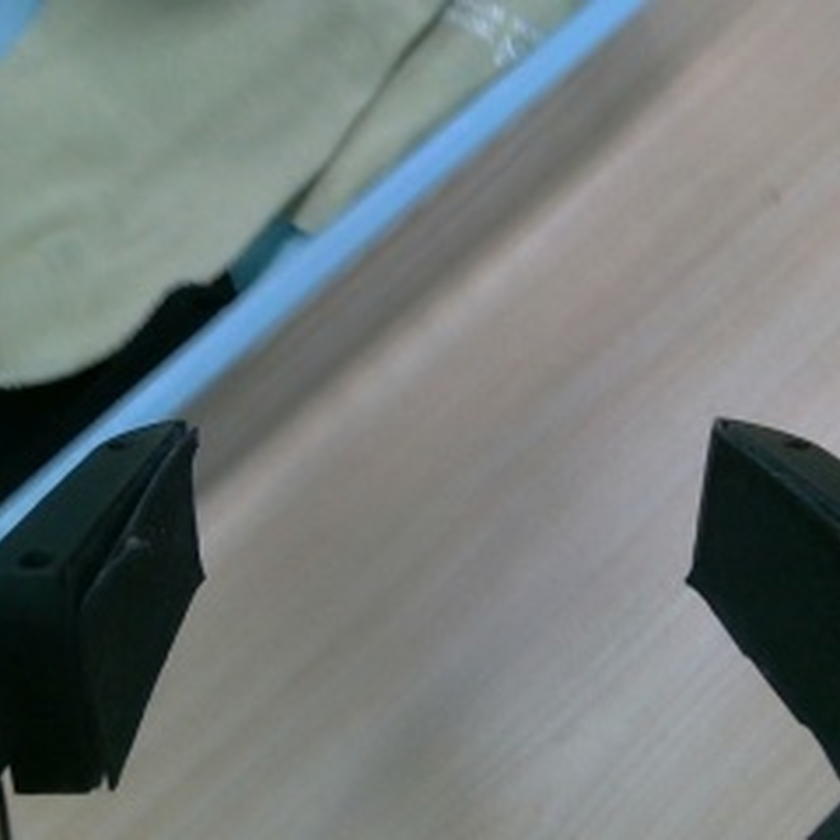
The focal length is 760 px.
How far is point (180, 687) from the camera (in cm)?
19.7
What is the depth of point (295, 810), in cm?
20.3
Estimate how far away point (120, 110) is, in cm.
17.9
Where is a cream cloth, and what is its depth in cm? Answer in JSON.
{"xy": [166, 110], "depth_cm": 18.0}
